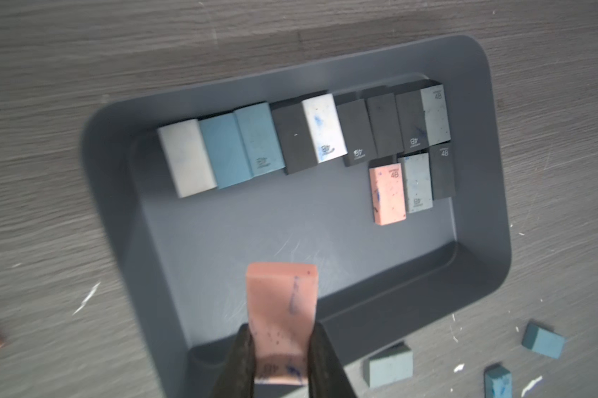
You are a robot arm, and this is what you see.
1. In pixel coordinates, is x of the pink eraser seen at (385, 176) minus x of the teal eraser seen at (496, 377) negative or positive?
negative
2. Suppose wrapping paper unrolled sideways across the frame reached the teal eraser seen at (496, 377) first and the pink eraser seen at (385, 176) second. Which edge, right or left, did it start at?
right
